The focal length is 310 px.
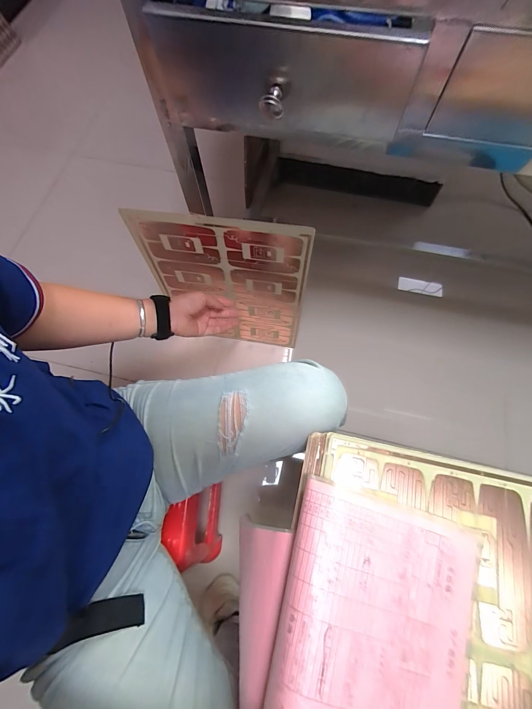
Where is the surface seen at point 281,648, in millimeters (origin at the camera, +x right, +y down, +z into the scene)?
(14, 263, 275)

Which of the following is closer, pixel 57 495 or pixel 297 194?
pixel 57 495

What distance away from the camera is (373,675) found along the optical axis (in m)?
0.27

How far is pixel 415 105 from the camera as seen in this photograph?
0.982 ft

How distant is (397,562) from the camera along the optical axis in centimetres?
30.5

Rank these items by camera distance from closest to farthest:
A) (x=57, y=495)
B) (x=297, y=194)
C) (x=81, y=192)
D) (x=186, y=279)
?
(x=57, y=495)
(x=186, y=279)
(x=297, y=194)
(x=81, y=192)

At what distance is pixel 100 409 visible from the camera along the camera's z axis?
1.234ft

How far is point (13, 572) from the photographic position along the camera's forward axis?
0.20 meters

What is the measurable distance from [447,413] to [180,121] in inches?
37.74

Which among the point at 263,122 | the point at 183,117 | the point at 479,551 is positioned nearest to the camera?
the point at 479,551

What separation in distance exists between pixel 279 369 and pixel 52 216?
5.454 ft

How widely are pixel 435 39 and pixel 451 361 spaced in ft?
2.72

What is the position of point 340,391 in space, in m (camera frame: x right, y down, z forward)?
(0.100, 0.049, 0.413)

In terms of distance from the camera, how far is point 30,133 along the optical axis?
1388 mm

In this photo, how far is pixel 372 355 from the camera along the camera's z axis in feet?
3.33

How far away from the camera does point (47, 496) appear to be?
0.23 m

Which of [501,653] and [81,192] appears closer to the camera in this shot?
[501,653]

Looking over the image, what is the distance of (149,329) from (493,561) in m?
0.50

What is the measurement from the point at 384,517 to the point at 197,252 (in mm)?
529

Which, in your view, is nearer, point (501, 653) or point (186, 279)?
point (501, 653)

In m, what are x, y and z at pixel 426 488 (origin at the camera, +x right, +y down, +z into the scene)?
(0.178, 0.148, 0.341)

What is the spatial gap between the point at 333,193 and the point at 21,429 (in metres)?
1.14

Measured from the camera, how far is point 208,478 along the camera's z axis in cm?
45.7
